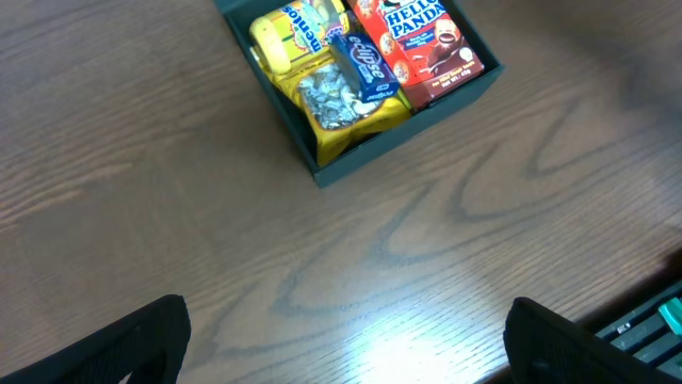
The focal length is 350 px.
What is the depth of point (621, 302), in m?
0.355
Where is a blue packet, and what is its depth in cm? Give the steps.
Position in the image: (366, 68)
Endpoints: (346, 77), (380, 56)
Size in the image = sqrt((380 - 346)^2 + (77 - 56)^2) = 40 px
Real size: about 3.9 cm
Distance = focal length * real size / size in the image = 350 * 3.9 / 40 = 34.1 cm
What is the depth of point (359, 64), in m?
0.334
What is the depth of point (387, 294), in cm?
35.8
